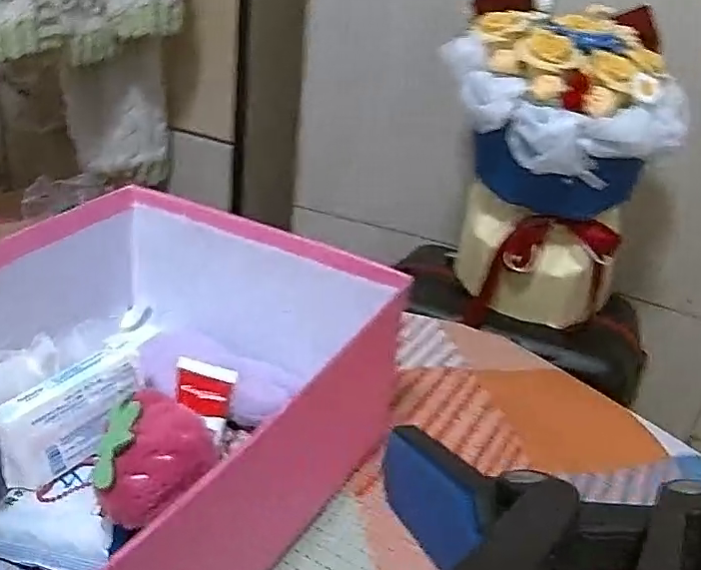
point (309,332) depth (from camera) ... 451 mm
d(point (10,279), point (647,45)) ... 701 mm
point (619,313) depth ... 934 mm
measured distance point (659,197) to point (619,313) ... 173 mm
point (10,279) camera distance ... 403 mm
